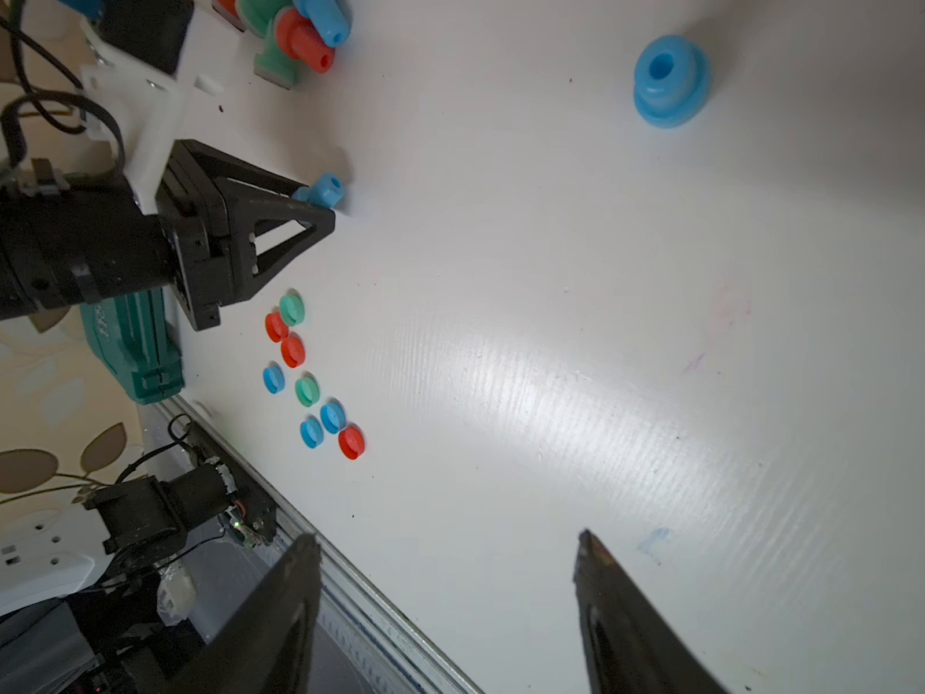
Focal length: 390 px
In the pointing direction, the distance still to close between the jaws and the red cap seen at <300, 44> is 8.8 in.
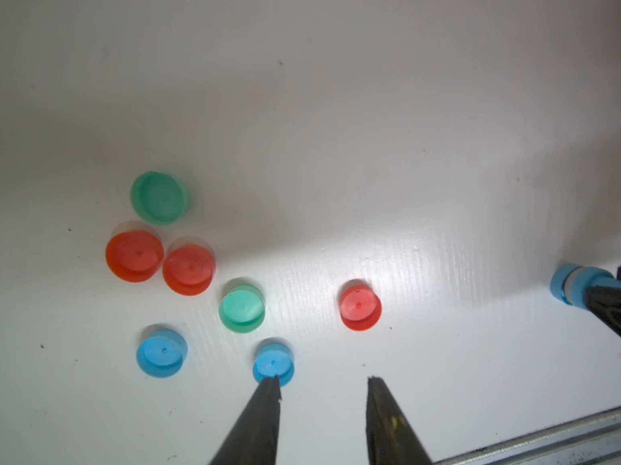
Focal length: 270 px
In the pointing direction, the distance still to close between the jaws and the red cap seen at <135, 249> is 2.6 in.
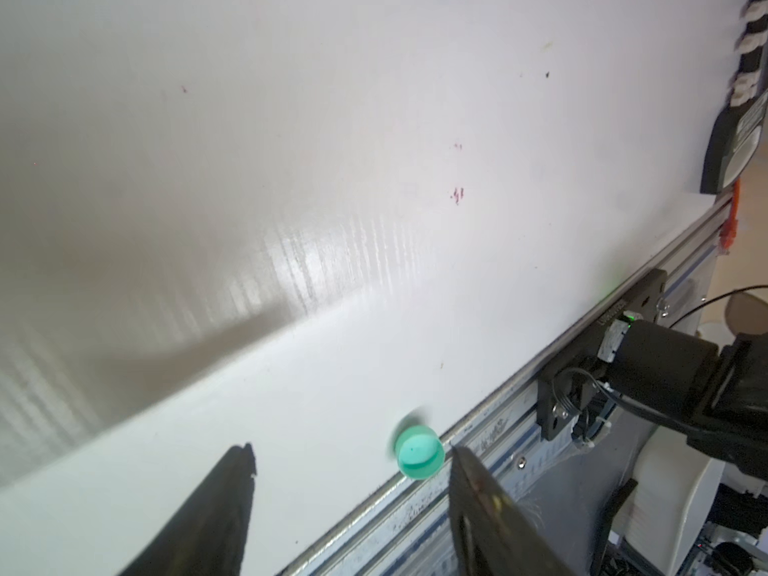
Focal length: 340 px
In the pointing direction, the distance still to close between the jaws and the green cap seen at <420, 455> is 2.5 in.
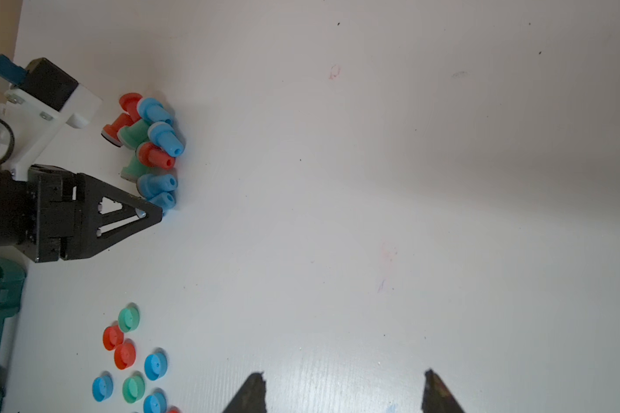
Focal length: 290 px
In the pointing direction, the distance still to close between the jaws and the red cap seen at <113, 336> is 7.7 in.
